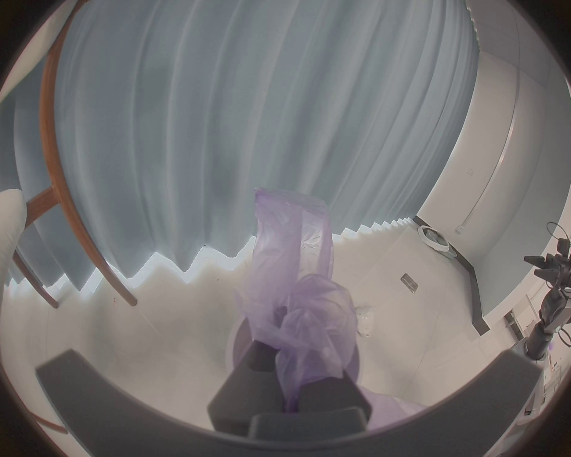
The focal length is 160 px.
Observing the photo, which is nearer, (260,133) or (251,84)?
(251,84)

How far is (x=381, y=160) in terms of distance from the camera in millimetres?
647

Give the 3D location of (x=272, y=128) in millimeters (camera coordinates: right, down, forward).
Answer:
(-37, -282, 400)

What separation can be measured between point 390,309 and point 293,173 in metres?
0.718

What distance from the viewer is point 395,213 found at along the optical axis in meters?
1.239

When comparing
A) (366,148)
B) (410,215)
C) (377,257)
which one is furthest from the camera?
(410,215)

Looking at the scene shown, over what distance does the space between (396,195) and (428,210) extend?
1130 mm

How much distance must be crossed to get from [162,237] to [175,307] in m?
0.216

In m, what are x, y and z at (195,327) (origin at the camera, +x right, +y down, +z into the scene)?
(-0.255, 0.280, 0.368)

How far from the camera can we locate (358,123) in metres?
0.489

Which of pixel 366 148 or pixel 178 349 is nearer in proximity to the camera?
pixel 178 349

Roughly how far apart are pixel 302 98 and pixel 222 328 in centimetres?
70.0

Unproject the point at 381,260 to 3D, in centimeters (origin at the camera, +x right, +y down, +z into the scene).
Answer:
(59.3, 19.8, 87.6)

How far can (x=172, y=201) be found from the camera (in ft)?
1.032

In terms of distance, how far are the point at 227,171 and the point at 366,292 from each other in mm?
735

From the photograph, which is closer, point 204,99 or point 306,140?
point 204,99

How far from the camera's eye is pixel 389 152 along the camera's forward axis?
2.186 ft

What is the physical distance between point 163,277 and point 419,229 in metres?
2.267

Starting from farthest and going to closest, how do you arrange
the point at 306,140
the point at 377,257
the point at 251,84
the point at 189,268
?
the point at 377,257 > the point at 189,268 > the point at 306,140 > the point at 251,84

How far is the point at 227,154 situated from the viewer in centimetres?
36.3

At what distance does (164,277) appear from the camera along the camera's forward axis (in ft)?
1.454

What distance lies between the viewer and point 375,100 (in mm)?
425

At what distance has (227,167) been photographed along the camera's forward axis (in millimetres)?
381
